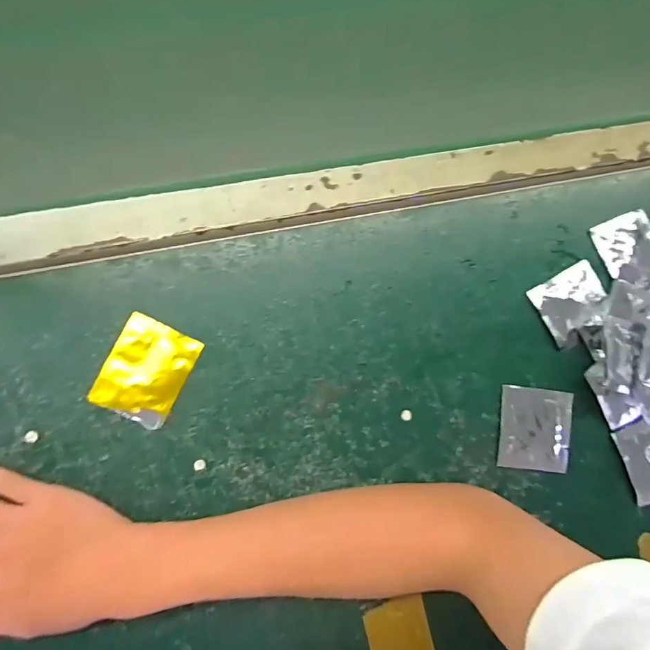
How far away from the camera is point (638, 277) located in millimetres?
392

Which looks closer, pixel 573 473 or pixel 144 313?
pixel 144 313

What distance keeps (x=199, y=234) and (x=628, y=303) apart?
1.219ft

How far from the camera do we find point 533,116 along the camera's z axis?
93.8 cm

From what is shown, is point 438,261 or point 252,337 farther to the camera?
point 438,261

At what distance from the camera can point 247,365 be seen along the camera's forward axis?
351 mm

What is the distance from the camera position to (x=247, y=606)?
0.340m

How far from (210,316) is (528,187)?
310 millimetres

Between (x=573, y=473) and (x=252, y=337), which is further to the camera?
(x=573, y=473)

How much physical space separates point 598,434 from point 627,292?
0.127m

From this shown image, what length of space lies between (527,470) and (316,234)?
0.272 metres

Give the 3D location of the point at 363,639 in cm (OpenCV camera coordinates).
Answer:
(2.9, 24.6, 35.1)

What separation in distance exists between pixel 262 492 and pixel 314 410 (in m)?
0.075

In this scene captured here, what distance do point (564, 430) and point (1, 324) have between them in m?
0.468

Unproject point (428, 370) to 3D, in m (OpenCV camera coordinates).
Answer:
(0.088, 0.039, 0.379)

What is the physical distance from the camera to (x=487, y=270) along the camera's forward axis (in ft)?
1.283

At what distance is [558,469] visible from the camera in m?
0.387

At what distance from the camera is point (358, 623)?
352 mm

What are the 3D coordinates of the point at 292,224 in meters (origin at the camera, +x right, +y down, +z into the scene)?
(-0.028, -0.086, 0.368)

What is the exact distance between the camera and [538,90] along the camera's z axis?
2.987ft

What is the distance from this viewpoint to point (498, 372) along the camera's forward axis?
1.266ft
